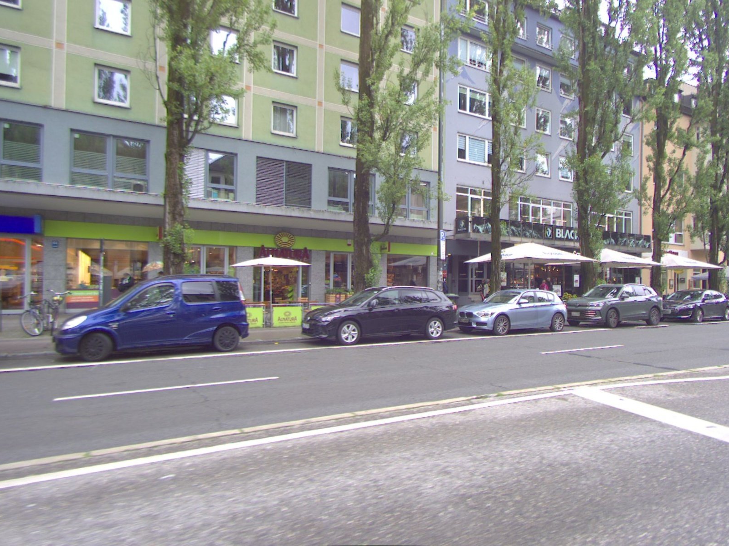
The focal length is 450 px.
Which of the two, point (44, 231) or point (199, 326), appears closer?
point (199, 326)

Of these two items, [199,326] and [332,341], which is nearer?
[199,326]

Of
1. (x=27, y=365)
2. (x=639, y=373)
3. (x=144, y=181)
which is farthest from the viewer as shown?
(x=144, y=181)

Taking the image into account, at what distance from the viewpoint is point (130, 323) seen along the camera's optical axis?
9263 millimetres

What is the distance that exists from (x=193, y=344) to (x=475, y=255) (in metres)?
17.1

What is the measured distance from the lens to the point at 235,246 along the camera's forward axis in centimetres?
2092

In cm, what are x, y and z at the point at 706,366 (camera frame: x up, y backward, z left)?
(-151, -732, -572)

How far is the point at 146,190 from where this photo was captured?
17.5 metres

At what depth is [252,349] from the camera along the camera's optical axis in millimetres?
10014

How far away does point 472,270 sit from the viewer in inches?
1132

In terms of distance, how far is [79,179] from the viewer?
18.3 meters

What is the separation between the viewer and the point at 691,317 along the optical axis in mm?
19175

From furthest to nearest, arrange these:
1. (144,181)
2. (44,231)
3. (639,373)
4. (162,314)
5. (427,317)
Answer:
(144,181)
(44,231)
(427,317)
(162,314)
(639,373)

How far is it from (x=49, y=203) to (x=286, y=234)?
9307 mm

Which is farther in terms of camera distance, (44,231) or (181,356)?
(44,231)

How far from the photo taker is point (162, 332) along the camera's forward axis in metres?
9.57

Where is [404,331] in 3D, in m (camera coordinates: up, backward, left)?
(-1.72, -13.63, -1.23)

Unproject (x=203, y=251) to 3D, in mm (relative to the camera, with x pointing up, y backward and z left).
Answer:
(941, -20361, 7203)

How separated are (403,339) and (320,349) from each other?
2.68m

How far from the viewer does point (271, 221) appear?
21636 millimetres

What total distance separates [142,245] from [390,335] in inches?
496

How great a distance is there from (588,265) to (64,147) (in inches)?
992

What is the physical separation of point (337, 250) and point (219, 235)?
609 cm
